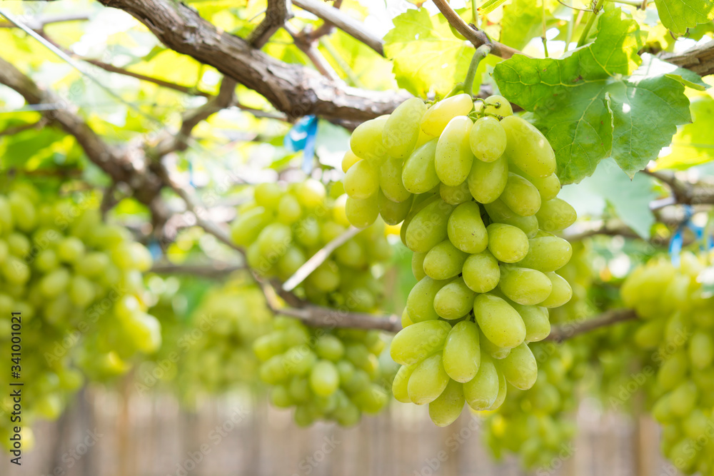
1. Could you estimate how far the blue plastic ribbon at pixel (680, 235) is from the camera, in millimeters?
Around 888 millimeters.
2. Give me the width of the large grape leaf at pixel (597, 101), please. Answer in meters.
Around 0.125 meters.
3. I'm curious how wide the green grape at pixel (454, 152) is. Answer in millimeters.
Around 21 millimeters.
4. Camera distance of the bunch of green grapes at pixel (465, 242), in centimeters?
Around 45.0 centimeters.
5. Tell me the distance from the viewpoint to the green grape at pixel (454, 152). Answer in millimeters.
Around 440 millimeters.
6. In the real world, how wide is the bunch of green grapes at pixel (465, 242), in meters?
Around 0.132 meters.
